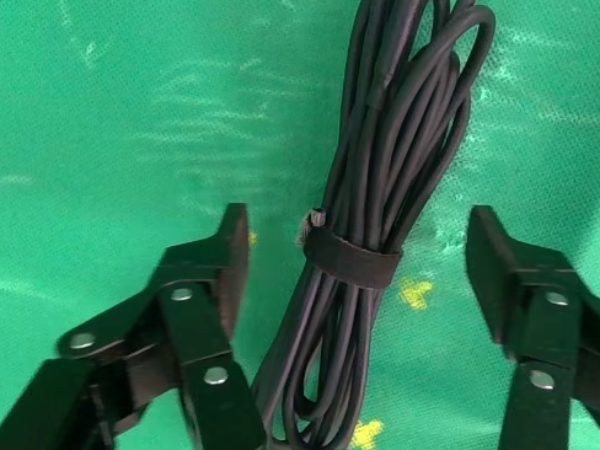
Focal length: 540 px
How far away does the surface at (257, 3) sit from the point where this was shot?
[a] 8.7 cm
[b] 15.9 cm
b
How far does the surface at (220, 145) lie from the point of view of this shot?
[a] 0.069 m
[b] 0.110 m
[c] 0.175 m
c
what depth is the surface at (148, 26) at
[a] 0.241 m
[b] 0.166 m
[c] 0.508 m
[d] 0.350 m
b
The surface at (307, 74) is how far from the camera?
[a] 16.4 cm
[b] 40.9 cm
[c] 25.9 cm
a
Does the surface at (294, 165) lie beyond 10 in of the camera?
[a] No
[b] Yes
a
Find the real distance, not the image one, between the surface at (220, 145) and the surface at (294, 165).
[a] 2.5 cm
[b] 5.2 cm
a
